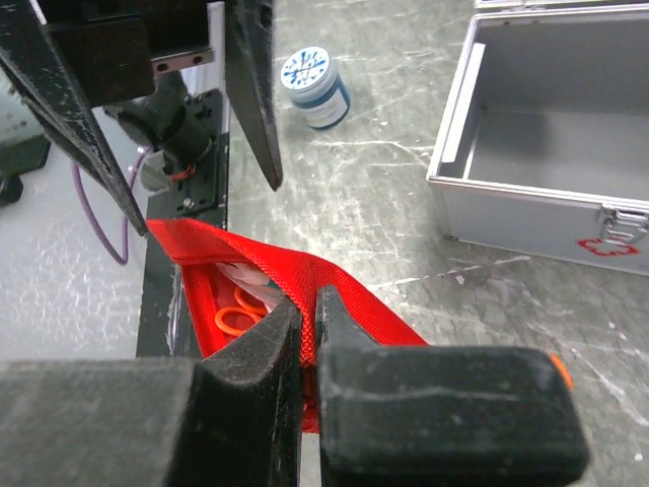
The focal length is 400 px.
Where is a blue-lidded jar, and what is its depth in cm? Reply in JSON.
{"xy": [311, 81], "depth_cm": 43.5}
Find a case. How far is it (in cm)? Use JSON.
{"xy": [539, 167], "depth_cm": 37.8}
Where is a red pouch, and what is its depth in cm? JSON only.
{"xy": [195, 244], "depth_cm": 19.8}
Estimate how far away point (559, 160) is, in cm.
37.4
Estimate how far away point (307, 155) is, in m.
0.49
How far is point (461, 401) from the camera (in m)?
0.03
